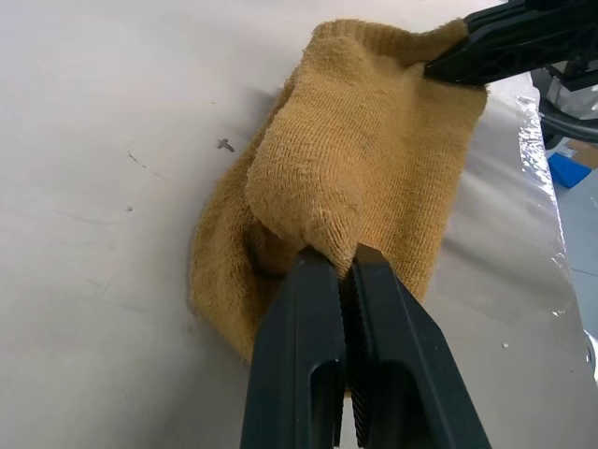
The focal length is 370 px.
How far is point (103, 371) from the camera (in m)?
0.10
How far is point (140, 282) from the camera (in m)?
0.11
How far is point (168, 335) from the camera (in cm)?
10.5
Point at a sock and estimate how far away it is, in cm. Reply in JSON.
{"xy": [327, 215], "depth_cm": 8.3}
